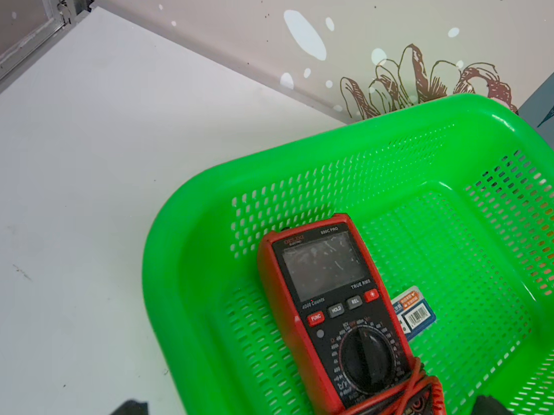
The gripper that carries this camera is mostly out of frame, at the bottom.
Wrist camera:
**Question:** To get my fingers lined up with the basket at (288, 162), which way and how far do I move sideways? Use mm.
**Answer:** My estimate is 15 mm to the left.

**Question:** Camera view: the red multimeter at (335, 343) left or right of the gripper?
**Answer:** Going by the photo, right.

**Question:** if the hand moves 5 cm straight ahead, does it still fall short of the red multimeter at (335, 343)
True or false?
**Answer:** True.

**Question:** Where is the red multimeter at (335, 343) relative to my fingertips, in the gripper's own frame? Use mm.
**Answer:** It's 16 mm to the right, 81 mm down and 103 mm forward.

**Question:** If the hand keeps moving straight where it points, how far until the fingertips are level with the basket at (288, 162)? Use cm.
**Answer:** 16.0 cm.

